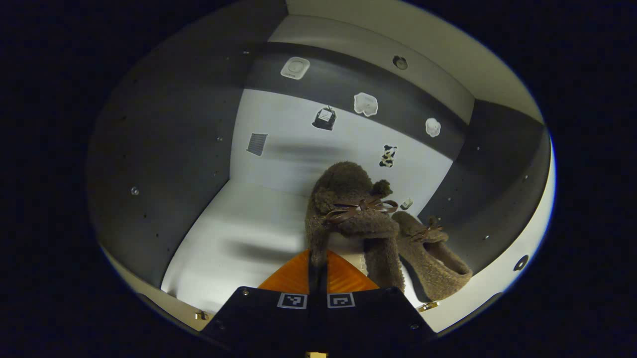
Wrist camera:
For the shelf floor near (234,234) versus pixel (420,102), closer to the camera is the shelf floor near (234,234).
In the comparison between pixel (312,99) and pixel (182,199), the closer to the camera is pixel (182,199).
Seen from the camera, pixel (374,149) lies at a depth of 11 inches.
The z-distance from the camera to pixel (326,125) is 10 inches.
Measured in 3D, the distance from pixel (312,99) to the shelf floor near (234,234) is 10 inches.
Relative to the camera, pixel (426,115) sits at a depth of 10 inches.
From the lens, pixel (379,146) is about 11 inches away.
